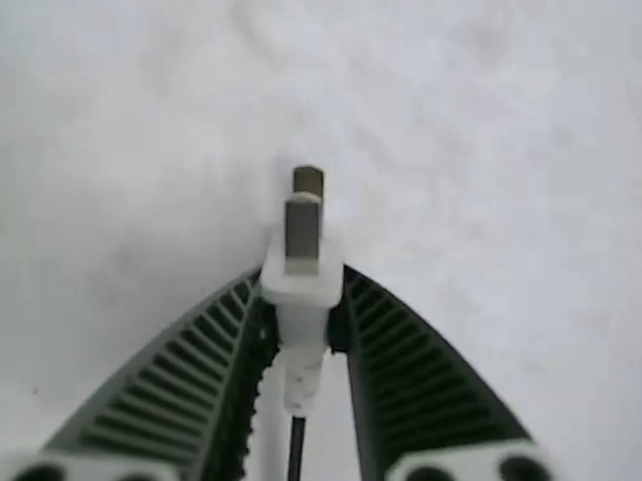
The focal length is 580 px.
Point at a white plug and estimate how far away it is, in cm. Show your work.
Pixel: (301, 273)
Edges: (262, 291), (341, 291)
Size in pixels = 341 − 262 = 79 px
Real size ≈ 1.5 cm
Depth = focal length × real size ÷ size in pixels = 580 × 1.5 ÷ 79 = 11.0 cm
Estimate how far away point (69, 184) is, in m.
0.115
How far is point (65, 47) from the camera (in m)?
0.102
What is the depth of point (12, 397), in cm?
14.0
